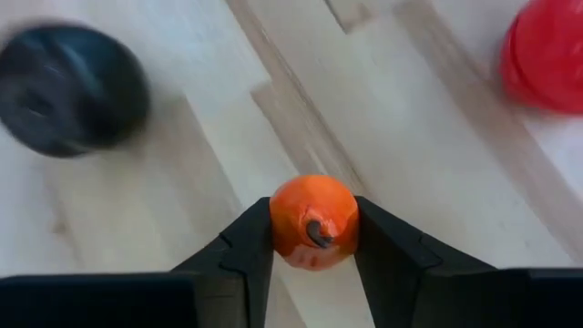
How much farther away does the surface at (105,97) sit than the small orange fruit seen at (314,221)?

35mm

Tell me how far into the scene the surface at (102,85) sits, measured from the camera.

119mm

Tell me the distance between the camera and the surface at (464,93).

139mm

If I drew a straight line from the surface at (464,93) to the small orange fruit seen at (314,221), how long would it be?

106mm

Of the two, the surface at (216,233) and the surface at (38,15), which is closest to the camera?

The surface at (216,233)

